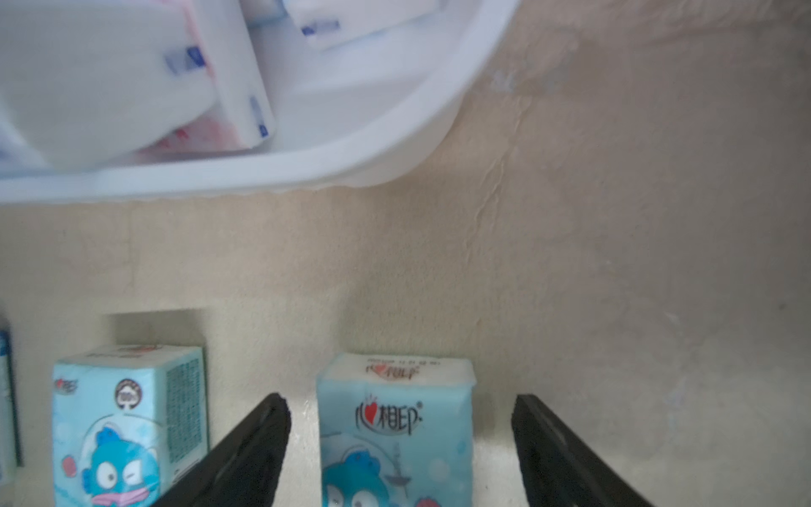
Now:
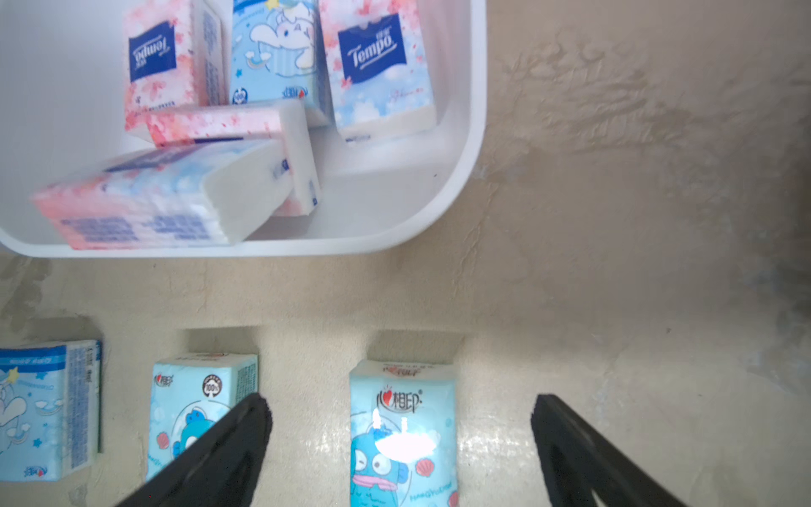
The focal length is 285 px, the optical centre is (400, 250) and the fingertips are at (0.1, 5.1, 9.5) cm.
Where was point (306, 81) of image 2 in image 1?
out of view
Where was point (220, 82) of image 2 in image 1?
out of view
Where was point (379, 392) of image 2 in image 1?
[359, 405]
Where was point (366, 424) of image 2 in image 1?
[341, 450]
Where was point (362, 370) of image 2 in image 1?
[337, 371]
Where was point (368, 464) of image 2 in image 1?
[346, 505]
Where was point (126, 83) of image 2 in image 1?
out of view
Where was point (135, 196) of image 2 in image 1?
out of view
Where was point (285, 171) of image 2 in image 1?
[197, 68]
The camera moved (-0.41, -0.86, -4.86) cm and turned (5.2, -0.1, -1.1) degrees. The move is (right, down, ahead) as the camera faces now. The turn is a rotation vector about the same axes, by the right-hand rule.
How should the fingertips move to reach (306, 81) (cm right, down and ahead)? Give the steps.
Match in image 1: out of view, so can't triangulate
Estimated depth ~ 15.4 cm
Right of the camera ~ -5.1 cm
Down from the camera ~ -8.5 cm
From the fingertips = (right, down, depth) - fingertips = (-5.1, -8.5, 15.4) - (0.1, 5.1, 9.5) = (-5.2, -13.6, 5.9) cm
Would the fingertips close on that exact spot? no
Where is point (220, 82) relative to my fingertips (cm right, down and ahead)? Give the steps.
Match in image 1: out of view, so can't triangulate
Estimated depth ~ 18.5 cm
Right of the camera ~ -11.8 cm
Down from the camera ~ -10.2 cm
From the fingertips = (right, down, depth) - fingertips = (-11.8, -10.2, 18.5) - (0.1, 5.1, 9.5) = (-11.9, -15.3, 9.0) cm
Would the fingertips close on that exact spot? no
